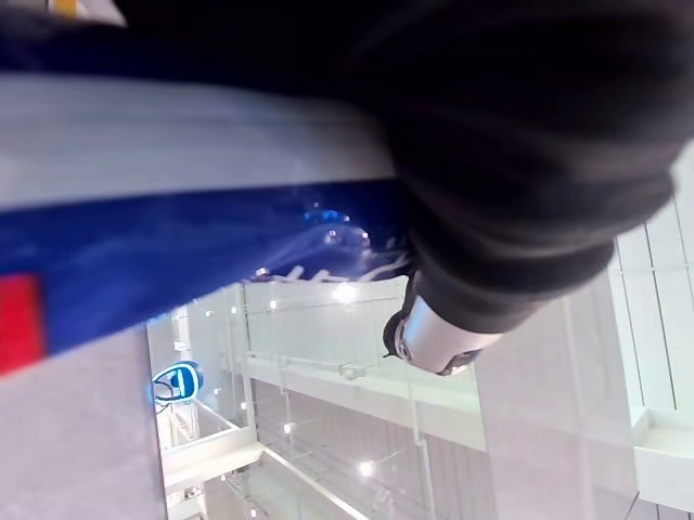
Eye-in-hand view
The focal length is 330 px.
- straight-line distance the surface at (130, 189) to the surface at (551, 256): 85mm
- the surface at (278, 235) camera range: 68mm
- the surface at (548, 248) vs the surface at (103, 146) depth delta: 22mm
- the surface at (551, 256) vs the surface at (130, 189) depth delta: 26mm
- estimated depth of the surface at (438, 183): 72mm
